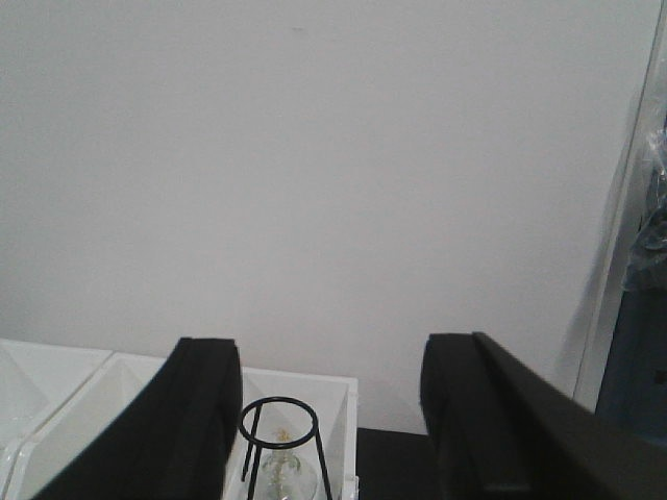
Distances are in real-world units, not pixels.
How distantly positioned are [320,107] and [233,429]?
21.85 inches

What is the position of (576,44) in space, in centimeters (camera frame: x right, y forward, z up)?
(27.8, 58.8, 21.8)

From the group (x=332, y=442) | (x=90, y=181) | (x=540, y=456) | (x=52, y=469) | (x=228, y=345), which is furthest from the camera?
(x=90, y=181)

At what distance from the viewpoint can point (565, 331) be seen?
2.218 feet

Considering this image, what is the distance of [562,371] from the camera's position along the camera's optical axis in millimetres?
690

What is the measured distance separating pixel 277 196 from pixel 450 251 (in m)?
0.23

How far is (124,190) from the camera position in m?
0.67

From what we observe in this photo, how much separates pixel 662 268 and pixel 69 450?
65.9 centimetres

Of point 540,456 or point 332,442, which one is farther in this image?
point 332,442

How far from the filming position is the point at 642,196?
0.57 m

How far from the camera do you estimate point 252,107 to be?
0.63m

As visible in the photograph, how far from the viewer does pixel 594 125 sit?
609 mm

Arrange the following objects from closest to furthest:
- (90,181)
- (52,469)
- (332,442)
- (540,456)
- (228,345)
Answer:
(540,456) → (228,345) → (52,469) → (332,442) → (90,181)

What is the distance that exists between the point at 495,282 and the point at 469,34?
306 millimetres

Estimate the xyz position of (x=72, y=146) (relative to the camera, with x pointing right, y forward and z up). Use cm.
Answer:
(-33.1, 66.1, 11.4)

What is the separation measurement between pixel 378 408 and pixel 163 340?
31.8 centimetres

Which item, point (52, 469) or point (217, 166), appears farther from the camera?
point (217, 166)

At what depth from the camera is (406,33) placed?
599mm

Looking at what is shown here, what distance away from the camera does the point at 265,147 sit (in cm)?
64.4

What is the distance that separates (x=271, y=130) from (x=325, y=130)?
0.222 ft

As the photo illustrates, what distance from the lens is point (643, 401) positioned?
0.66 m

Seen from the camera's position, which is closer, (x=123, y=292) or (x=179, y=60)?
(x=179, y=60)

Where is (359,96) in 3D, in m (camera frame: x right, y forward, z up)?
(0.032, 0.621, 0.169)
